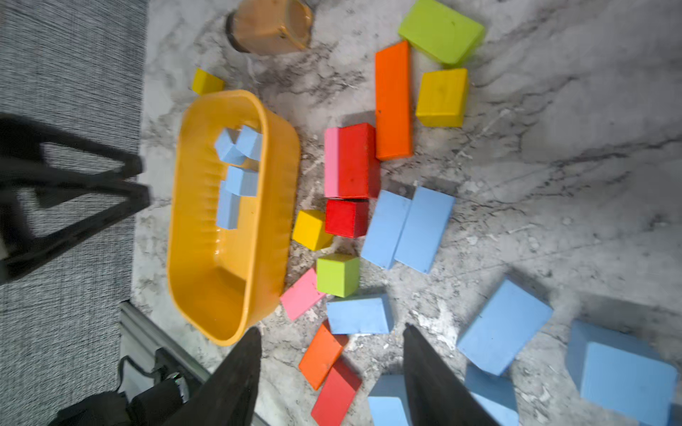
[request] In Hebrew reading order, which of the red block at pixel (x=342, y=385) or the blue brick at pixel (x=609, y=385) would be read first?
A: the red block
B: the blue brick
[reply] B
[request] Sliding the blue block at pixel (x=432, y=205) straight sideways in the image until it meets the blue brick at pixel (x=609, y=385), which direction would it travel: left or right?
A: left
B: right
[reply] B
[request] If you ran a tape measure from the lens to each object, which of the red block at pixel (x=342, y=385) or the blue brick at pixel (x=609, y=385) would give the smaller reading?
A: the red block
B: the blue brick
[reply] B
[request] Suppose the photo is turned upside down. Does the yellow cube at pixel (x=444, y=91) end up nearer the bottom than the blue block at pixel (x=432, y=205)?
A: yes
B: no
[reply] A
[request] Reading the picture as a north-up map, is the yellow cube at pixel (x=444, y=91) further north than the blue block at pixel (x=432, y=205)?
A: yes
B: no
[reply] A
